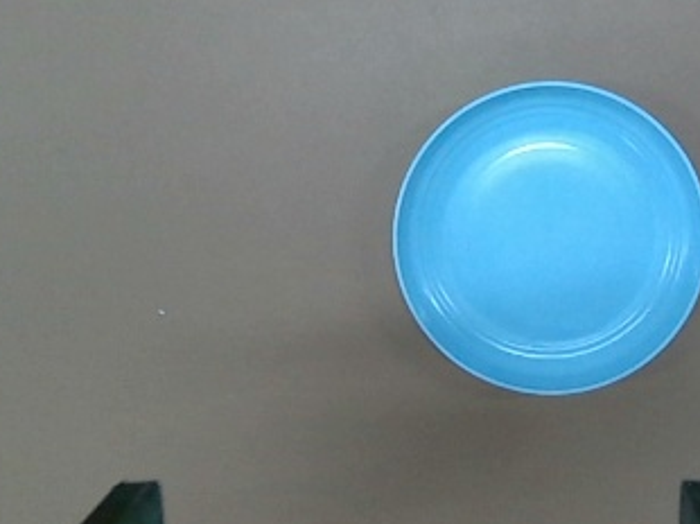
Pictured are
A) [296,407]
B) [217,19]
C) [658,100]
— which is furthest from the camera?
[296,407]

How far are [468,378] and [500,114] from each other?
17.6 centimetres

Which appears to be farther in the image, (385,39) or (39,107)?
(39,107)

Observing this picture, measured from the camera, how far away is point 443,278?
1.857 ft

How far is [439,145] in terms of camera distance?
544 millimetres

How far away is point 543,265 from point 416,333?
9.5cm

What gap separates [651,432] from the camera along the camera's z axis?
22.51 inches

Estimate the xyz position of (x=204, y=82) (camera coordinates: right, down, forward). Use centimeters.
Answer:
(-9.3, -11.8, 58.0)

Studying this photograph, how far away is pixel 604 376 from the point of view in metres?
0.55

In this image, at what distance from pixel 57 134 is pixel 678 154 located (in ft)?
1.32

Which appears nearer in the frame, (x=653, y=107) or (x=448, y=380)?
(x=653, y=107)

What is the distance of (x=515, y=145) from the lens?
546 millimetres

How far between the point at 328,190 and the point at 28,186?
0.659ft

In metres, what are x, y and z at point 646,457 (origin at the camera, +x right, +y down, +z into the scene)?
(0.198, 0.130, 0.575)

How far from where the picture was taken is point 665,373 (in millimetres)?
563

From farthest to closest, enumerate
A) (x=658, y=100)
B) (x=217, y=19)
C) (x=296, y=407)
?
(x=296, y=407) → (x=217, y=19) → (x=658, y=100)

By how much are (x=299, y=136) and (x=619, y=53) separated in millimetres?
214

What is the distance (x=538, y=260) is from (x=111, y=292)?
0.28 meters

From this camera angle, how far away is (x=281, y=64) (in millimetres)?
570

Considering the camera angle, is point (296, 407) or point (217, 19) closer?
point (217, 19)

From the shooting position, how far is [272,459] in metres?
0.62

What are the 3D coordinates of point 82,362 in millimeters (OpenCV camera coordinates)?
(-176, 65, 628)

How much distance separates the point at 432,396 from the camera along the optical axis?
0.59 meters
